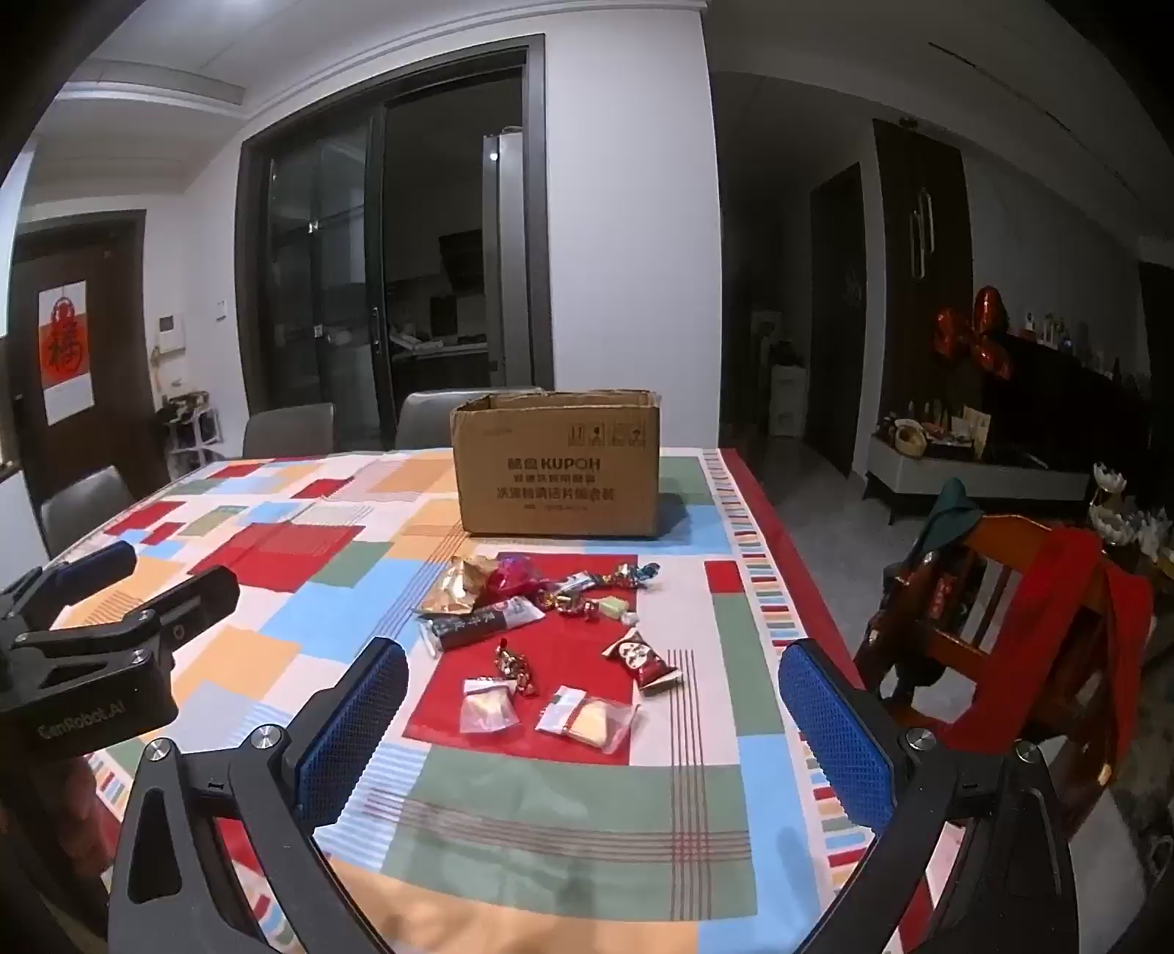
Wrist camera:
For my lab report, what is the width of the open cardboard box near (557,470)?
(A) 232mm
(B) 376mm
A

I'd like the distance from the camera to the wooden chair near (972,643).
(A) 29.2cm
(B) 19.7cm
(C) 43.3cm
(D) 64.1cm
C

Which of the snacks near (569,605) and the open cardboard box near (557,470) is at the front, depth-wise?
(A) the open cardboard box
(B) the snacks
B

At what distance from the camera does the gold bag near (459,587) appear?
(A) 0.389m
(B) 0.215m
A

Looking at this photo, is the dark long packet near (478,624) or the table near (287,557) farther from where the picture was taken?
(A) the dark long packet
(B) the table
B

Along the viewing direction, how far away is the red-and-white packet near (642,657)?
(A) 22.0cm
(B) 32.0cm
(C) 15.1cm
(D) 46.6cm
B

